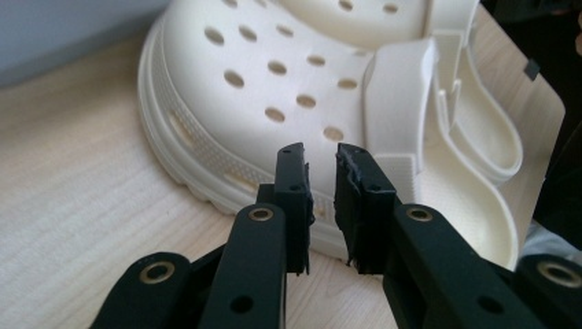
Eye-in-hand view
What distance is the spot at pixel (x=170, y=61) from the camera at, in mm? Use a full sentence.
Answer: Seen from the camera, the spot at pixel (x=170, y=61) lies at a depth of 136 millimeters.
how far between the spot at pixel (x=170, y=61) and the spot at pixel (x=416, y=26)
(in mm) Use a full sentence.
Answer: A string stretched from the spot at pixel (x=170, y=61) to the spot at pixel (x=416, y=26) would measure 141 millimeters.
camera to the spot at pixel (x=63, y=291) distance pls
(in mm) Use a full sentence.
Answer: The spot at pixel (x=63, y=291) has a depth from the camera of 132 millimeters.
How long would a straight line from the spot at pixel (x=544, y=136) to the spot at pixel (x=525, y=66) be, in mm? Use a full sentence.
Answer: From the spot at pixel (x=544, y=136) to the spot at pixel (x=525, y=66) it is 120 millimeters.
